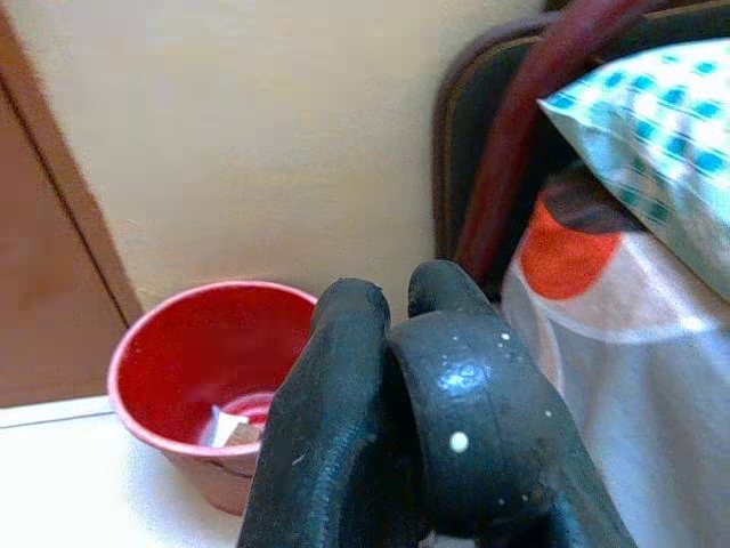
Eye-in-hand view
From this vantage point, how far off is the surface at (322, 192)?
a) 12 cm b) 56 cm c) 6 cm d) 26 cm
b)
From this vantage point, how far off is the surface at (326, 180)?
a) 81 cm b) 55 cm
b)
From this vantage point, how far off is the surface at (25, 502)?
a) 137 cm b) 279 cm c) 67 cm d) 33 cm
c)
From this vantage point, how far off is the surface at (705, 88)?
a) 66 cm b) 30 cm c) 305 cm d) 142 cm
b)
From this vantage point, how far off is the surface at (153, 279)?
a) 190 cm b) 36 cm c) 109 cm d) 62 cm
d)
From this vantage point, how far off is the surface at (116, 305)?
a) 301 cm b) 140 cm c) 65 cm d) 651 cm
c)
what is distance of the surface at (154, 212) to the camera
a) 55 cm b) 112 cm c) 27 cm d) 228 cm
a)
